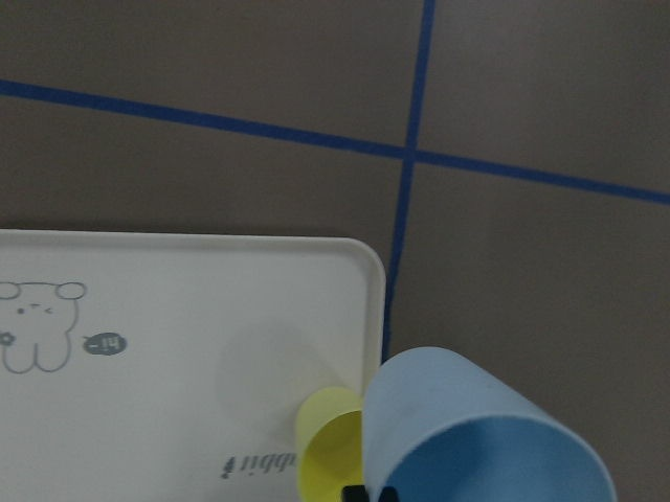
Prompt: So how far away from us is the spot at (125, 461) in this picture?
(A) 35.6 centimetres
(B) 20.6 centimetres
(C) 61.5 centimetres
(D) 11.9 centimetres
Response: A

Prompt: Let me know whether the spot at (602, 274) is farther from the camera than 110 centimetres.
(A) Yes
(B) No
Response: B

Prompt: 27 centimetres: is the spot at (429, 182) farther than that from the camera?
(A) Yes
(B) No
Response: A

